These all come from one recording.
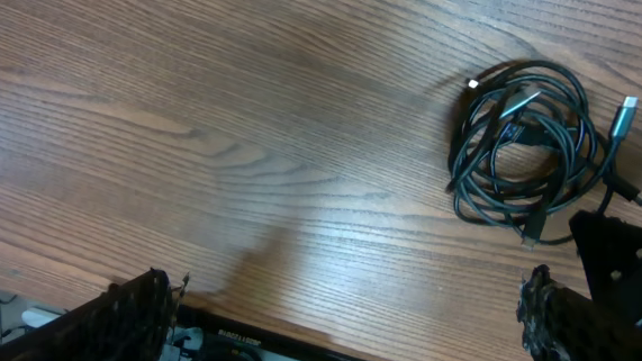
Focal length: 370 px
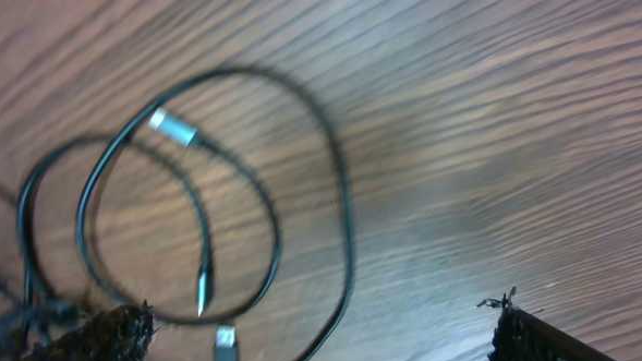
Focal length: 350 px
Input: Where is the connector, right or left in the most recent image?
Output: left
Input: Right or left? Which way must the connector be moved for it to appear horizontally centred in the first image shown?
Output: left
